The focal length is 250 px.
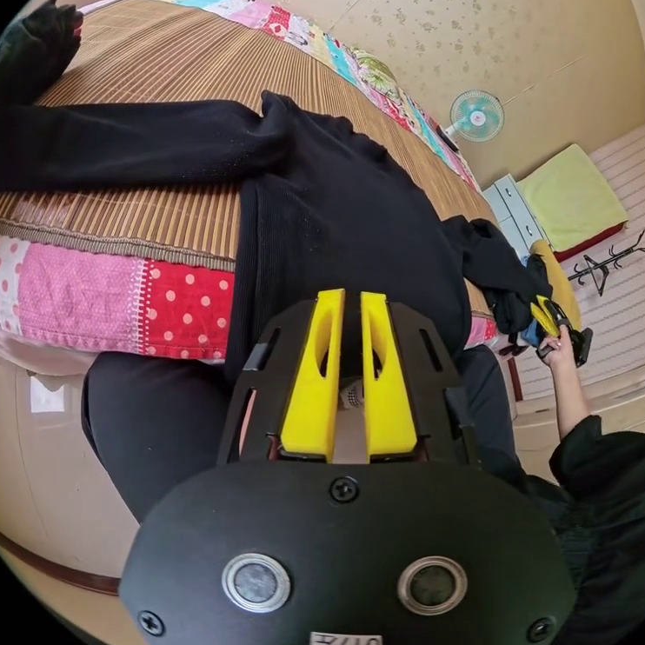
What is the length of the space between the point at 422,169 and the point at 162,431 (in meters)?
0.983

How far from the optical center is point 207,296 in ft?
0.725

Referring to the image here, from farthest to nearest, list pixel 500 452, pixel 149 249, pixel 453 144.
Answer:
pixel 453 144 > pixel 500 452 > pixel 149 249

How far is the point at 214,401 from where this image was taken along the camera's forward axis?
0.749 feet

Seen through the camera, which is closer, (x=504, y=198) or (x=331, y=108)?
(x=331, y=108)

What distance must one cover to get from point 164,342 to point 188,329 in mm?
26

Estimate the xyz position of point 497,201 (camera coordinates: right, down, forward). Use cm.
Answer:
(184.7, -127.5, 198.0)

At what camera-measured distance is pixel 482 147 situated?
161.8cm

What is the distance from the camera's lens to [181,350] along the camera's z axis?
0.218 metres

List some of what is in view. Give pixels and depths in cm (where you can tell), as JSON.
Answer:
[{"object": "bamboo mat", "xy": [161, 56]}, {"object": "fan", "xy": [476, 116], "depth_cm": 110.2}, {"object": "black long sleeve", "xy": [342, 221], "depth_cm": 33.1}, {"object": "patchwork quilt", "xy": [109, 299]}]

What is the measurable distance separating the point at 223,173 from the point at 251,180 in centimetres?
3.5

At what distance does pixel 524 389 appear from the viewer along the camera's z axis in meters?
2.298

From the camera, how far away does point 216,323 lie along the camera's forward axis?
22.8 centimetres

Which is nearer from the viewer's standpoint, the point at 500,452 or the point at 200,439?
the point at 200,439

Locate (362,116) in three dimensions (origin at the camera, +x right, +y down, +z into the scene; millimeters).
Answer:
(103, -627, 583)

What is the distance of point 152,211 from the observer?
0.650 ft

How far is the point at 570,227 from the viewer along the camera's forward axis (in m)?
1.458

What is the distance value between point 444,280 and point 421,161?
618 mm
